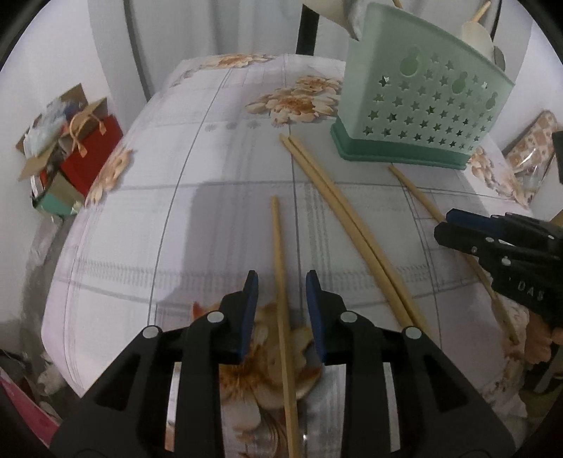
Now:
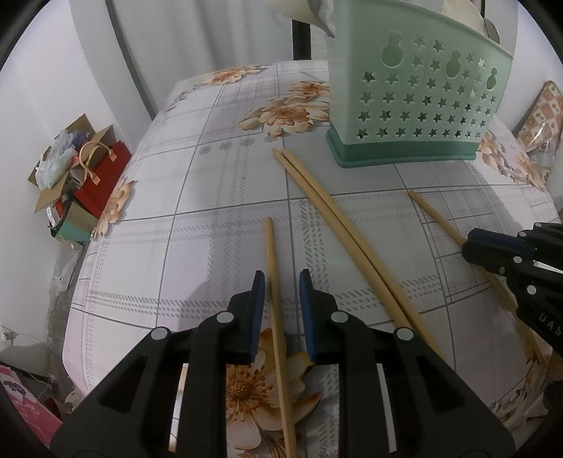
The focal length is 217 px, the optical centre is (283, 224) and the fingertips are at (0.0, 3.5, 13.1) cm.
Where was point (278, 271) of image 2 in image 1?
[283, 247]
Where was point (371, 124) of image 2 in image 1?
[377, 123]
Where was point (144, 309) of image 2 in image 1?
[138, 280]
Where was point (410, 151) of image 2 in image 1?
[408, 153]
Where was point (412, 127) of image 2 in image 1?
[413, 132]
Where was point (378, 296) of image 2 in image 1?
[376, 280]
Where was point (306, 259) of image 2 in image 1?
[309, 238]
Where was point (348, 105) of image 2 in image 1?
[361, 102]
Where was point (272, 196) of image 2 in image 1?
[278, 177]
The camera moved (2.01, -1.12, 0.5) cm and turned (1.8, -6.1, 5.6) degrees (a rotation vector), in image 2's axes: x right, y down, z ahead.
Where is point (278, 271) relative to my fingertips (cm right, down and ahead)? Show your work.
Match in image 1: (283, 247)
Lens distortion: small
With the camera's turn undone = (283, 247) rotated by (-1.8, 6.1, -5.6) degrees = (309, 253)
Disparity in x = 309 - 278 = 31 px
Pixels from centre = 309 - 283 = 26 px
Depth = (focal length * move right - pixels from centre * move ahead) / disparity = (217 * 2.01 - 26 * 0.5) / 31 = (436.17 - 13) / 31 = 423.17 / 31 = 13.7 cm
Right of the camera = (x - centre x) * depth / focal length = (278 - 283) * 13.7 / 217 = -0.3 cm
Down from the camera = (y - centre y) * depth / focal length = (271 - 224) * 13.7 / 217 = 3.0 cm
From the fingertips = (right, down, depth) - fingertips = (-0.3, 3.0, 13.7) - (0.0, 3.5, 13.1) = (-0.3, -0.5, 0.6) cm
Between the fingers? maybe
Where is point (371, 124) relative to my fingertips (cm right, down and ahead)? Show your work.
Match in image 1: (377, 123)
Lens distortion: too large to triangulate
Estimated depth ≈ 14.6 cm
Right of the camera ≈ 6.9 cm
Down from the camera ≈ -7.8 cm
From the fingertips = (right, down, depth) - fingertips = (6.9, -7.8, 14.6) - (0.0, 3.5, 13.1) = (6.9, -11.3, 1.5) cm
Between the fingers? no
